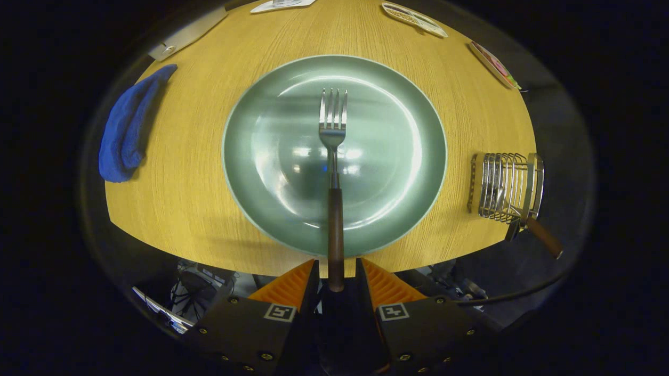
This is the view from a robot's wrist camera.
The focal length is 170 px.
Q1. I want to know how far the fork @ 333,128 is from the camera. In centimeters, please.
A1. 13.7

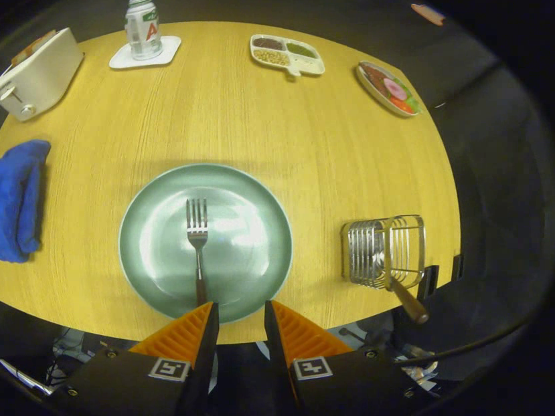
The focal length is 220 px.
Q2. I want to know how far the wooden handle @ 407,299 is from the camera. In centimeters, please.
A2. 16.6

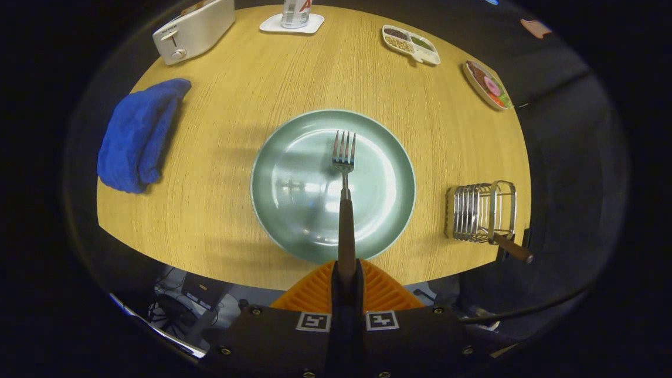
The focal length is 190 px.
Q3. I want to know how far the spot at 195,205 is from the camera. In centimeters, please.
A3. 19.2

